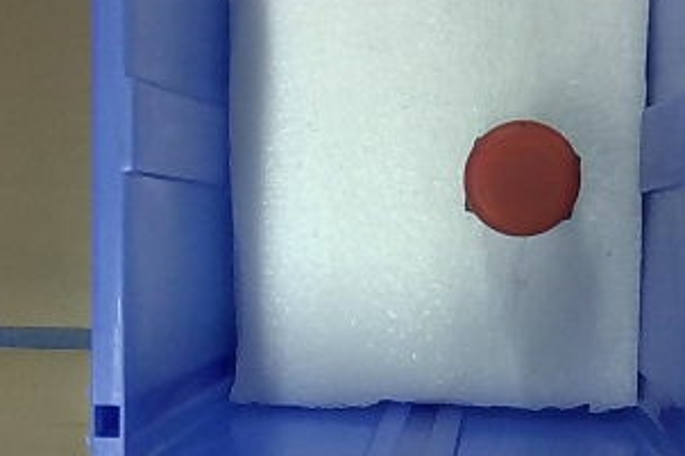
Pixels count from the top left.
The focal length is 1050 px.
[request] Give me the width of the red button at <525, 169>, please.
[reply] approx. 3.7 centimetres
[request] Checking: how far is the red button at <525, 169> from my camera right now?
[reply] approx. 34.5 centimetres
